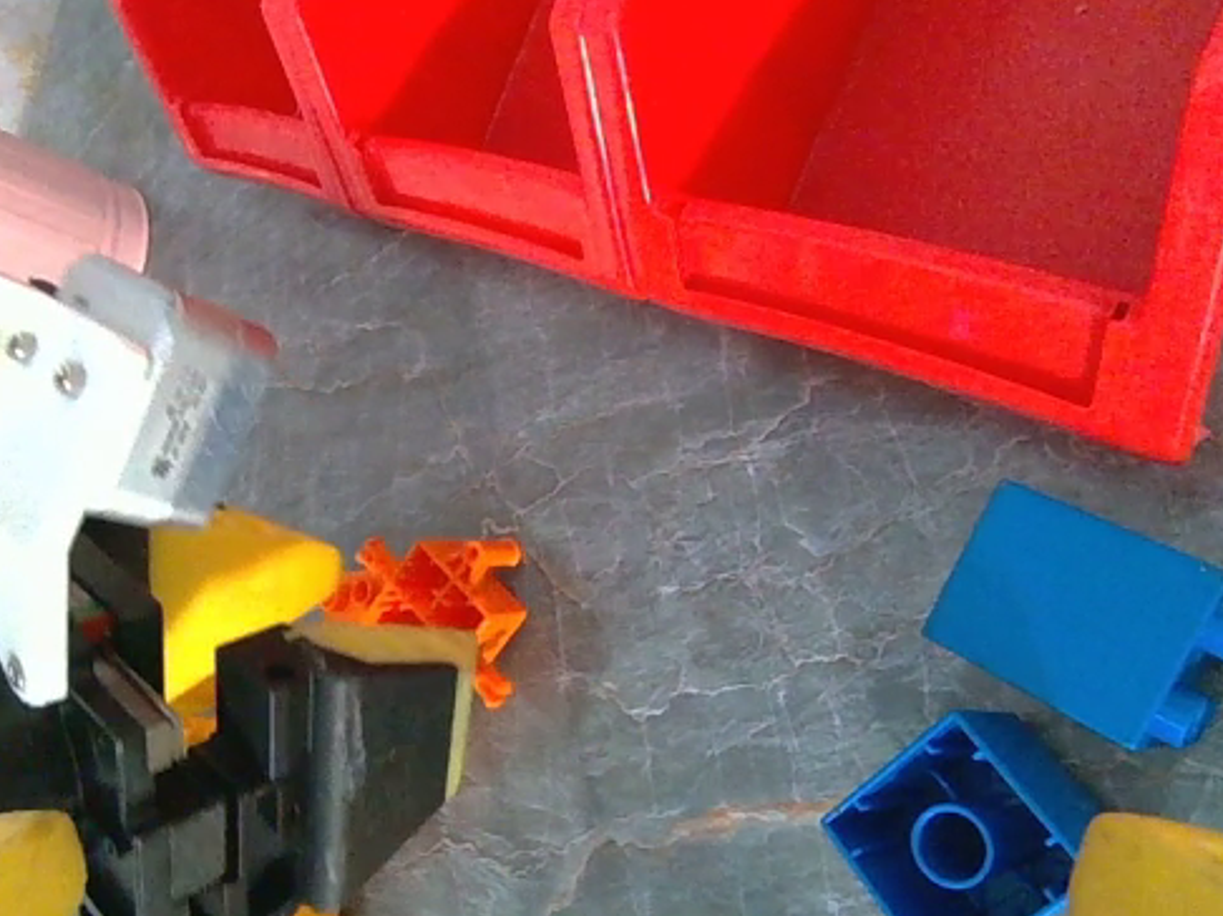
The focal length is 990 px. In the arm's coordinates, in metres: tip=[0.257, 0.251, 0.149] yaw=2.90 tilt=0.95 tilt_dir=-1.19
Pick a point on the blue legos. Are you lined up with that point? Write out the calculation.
Blue legos: pixel (962, 841)
Spot straight below the gripper: (935, 820)
Error right in the image ≈ 0.002 m
Error up in the image ≈ -0.004 m
Image right, in the arm's axes = (cos(yaw), sin(yaw)) = (cos(2.90), sin(2.90)) = (-0.971, 0.239)
Image up, in the arm's axes = (-sin(yaw), cos(yaw)) = (-0.239, -0.971)
Move = error right × image right + error up × image up = 0.002 × (-0.971, 0.239) + (-0.004) × (-0.239, -0.971) = (-0.001, 0.004) m
New position = tip + move = (0.257, 0.251) + (-0.001, 0.004) = (0.256, 0.255) m
Distance to move = √((-0.001)² + 0.004²) = 0.004 m
Lined up (within 0.02 m)? 0.004 < 0.02, so yes
